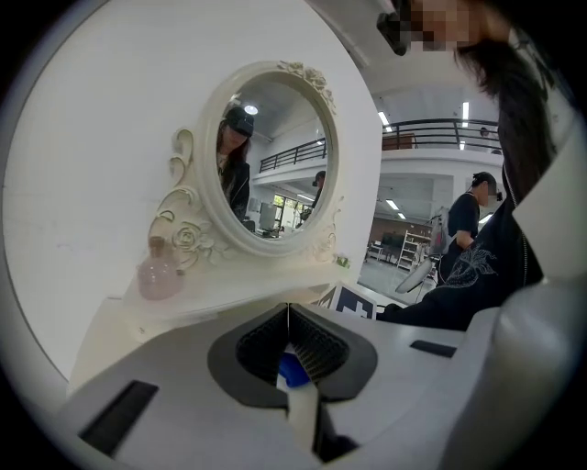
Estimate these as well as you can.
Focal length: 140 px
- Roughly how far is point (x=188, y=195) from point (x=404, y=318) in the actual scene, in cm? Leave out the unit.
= 43.7
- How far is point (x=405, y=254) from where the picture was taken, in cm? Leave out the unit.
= 453.1
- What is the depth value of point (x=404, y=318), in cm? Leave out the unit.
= 14.2
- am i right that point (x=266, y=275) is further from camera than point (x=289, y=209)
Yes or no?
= no
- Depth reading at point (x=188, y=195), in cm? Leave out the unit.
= 24.8
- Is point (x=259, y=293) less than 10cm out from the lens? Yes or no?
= no
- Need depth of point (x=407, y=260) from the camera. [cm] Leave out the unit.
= 443.6
